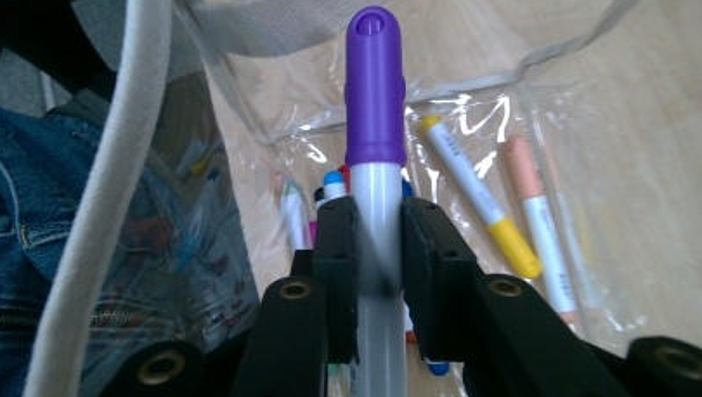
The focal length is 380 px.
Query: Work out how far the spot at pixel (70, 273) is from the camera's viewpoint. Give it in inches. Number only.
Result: 2.9
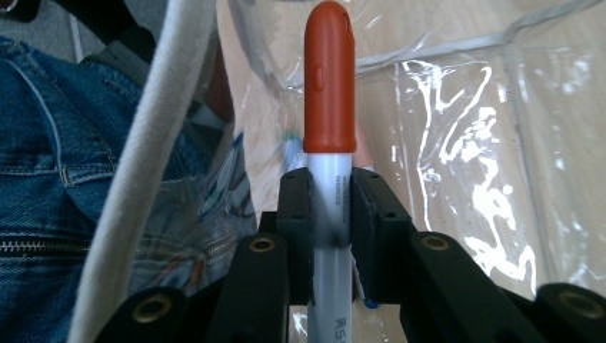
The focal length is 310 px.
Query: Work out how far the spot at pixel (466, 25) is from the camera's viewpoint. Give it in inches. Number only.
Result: 10.2
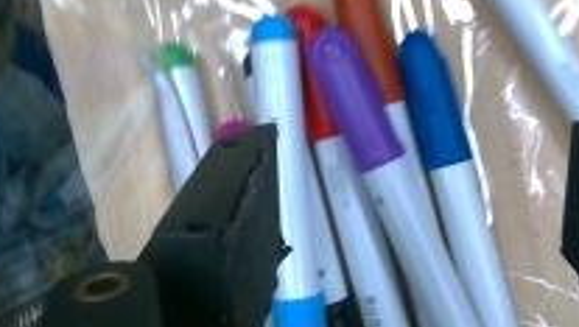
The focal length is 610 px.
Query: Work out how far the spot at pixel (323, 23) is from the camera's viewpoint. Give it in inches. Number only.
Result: 8.1
